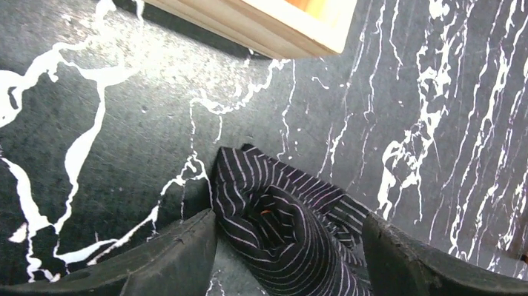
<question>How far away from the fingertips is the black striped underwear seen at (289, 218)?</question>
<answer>0.3cm</answer>
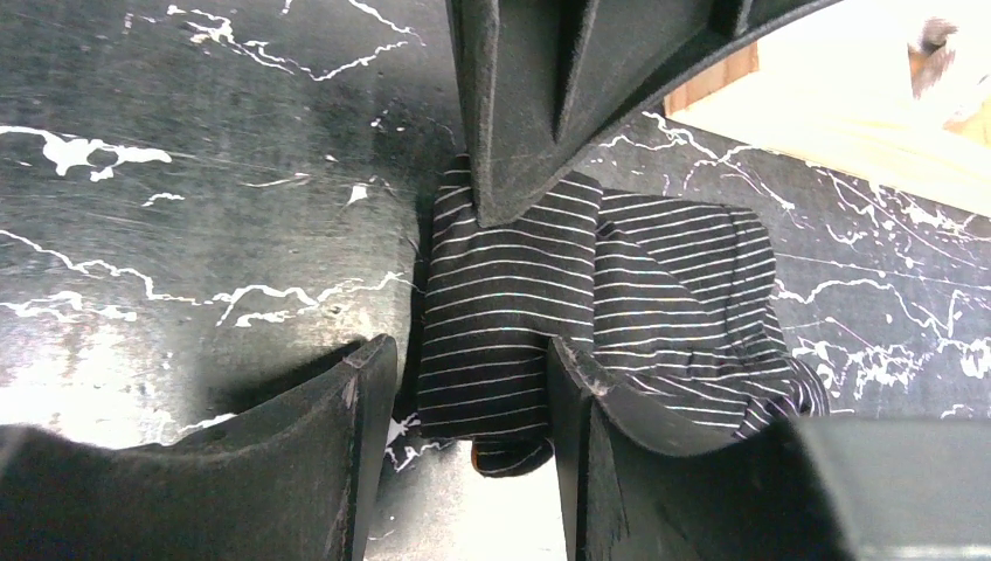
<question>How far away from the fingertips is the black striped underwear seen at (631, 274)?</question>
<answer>8.6cm</answer>
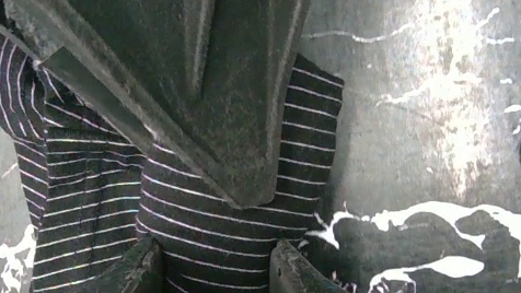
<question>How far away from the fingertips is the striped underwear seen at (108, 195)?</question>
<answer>4.2cm</answer>
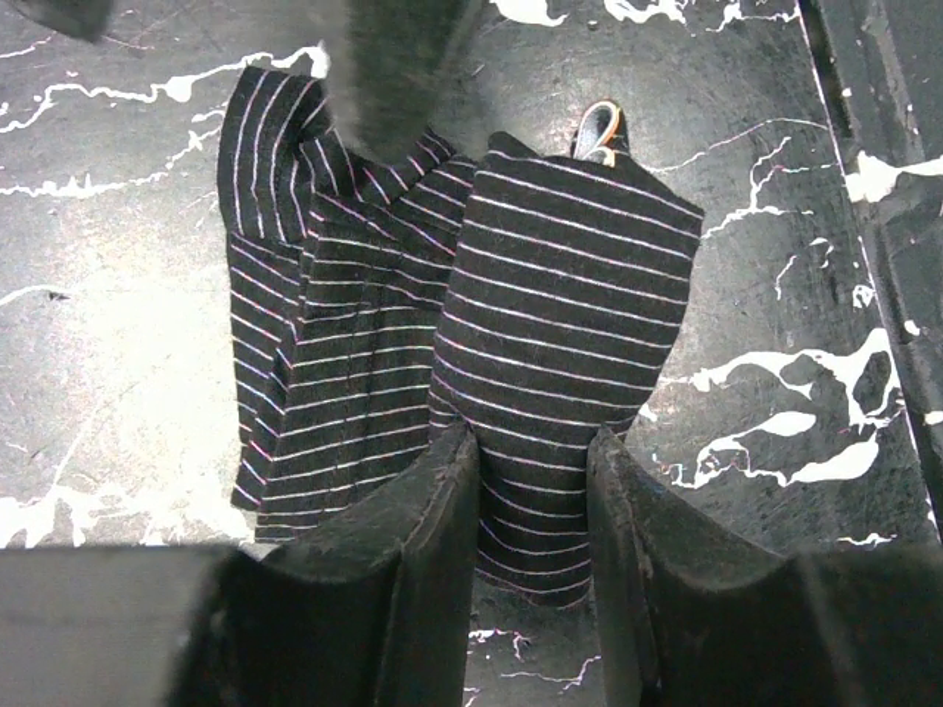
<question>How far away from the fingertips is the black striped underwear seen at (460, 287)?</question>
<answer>3.9cm</answer>
